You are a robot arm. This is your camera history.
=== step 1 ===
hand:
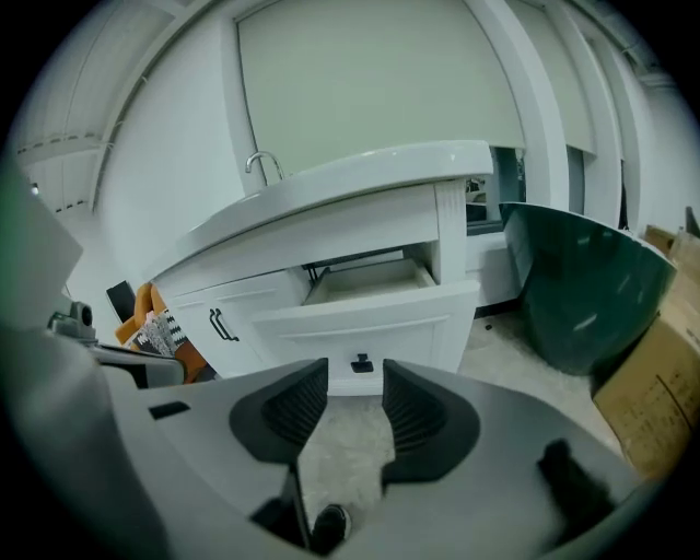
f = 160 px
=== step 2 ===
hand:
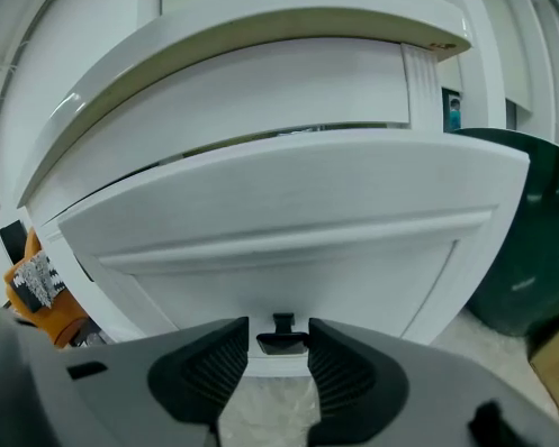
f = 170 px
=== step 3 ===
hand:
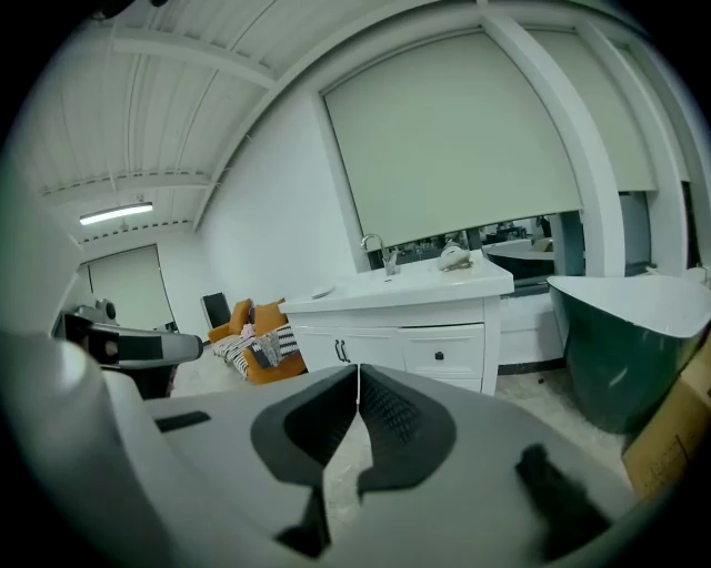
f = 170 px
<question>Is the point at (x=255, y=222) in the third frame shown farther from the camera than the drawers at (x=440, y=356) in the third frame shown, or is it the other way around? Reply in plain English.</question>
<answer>The more distant is the point at (x=255, y=222) in the third frame shown.</answer>
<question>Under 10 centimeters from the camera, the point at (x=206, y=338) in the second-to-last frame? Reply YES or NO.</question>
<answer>YES</answer>
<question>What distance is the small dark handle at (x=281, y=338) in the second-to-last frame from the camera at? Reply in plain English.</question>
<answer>9.4 centimeters, roughly.</answer>
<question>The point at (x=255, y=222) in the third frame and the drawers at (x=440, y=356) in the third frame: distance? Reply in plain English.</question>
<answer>~213.5 centimeters</answer>
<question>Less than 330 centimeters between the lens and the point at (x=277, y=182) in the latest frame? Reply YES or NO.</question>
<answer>YES</answer>
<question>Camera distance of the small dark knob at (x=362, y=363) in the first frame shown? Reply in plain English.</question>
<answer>I'd estimate 22.0 centimeters.</answer>
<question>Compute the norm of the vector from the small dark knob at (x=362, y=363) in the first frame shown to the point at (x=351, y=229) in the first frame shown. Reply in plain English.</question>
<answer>Estimated: 21.0 centimeters.</answer>
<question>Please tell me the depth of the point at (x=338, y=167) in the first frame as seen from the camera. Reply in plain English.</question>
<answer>The camera is 19.6 centimeters from the point at (x=338, y=167) in the first frame.</answer>
